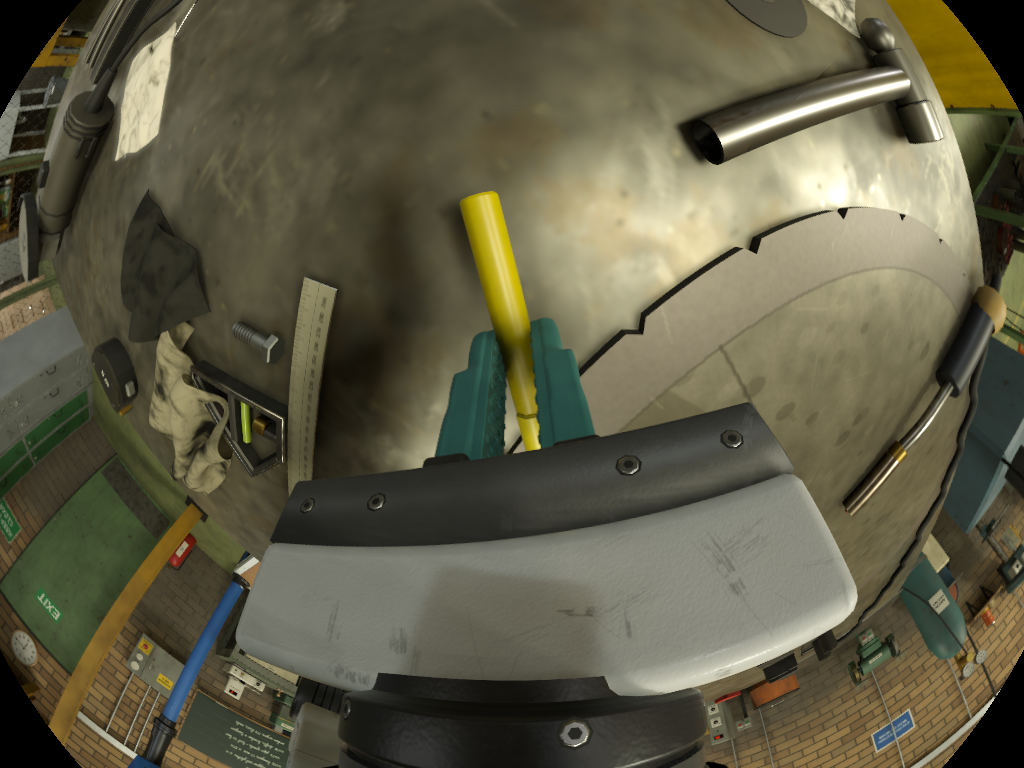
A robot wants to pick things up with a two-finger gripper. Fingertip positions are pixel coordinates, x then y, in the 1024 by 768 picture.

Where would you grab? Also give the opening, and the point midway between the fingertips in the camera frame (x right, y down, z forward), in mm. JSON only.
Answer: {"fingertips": [[806, 66], [844, 131]], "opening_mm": 50, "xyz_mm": [204, -184, 100]}

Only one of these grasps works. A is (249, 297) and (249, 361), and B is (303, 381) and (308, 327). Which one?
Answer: A

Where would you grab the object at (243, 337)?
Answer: [[265, 364], [269, 311]]

